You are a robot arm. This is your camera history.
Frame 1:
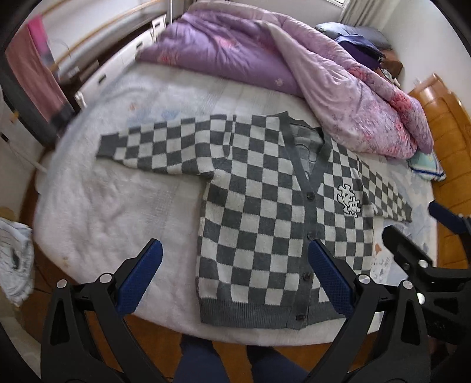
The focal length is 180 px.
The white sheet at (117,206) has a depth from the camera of 43cm.
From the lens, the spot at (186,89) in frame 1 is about 59cm away.
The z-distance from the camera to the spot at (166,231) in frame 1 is 43cm.
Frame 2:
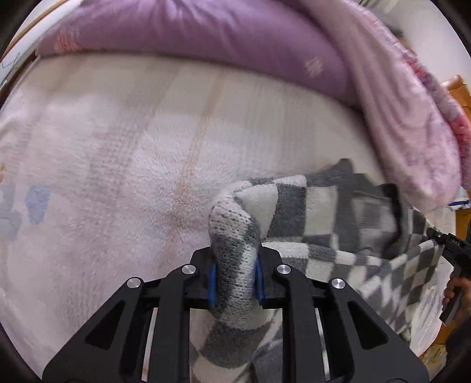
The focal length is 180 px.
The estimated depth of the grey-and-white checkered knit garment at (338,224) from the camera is 17cm.
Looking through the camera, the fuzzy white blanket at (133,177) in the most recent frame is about 15cm away.
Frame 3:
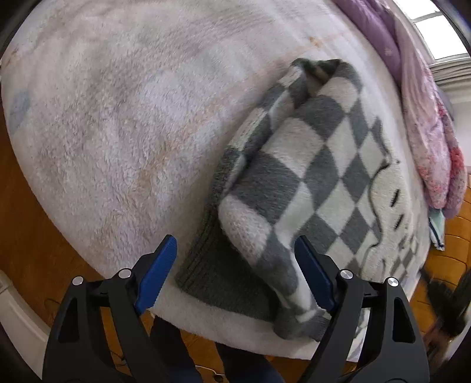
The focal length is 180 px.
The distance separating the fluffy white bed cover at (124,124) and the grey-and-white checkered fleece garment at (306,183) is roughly 17cm.
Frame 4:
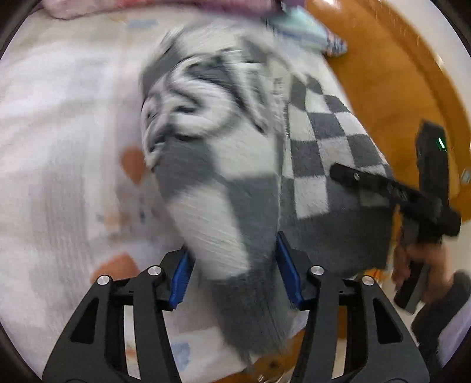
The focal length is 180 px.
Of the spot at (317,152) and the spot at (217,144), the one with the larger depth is the spot at (317,152).
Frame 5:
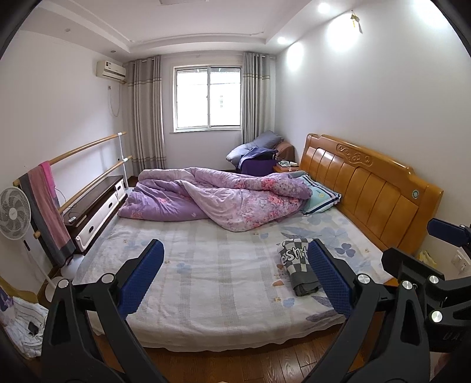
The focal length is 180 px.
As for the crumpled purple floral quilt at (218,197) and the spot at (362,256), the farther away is the crumpled purple floral quilt at (218,197).
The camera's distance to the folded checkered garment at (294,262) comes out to 86cm.
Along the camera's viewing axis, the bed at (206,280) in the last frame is 86cm out.
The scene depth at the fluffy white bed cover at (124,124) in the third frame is 13cm.
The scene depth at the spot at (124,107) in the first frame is 53cm.
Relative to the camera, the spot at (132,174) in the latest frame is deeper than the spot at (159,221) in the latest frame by 211cm.
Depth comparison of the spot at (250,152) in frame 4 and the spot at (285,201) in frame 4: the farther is the spot at (285,201) in frame 4.
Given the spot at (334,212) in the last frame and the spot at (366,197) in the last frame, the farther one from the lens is the spot at (334,212) in the last frame.
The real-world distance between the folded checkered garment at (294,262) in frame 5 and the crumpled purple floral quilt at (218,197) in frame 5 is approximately 80cm.
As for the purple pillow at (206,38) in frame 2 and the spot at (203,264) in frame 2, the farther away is the purple pillow at (206,38) in frame 2.
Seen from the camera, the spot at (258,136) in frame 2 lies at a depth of 19cm.
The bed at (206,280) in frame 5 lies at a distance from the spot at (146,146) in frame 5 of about 327cm.
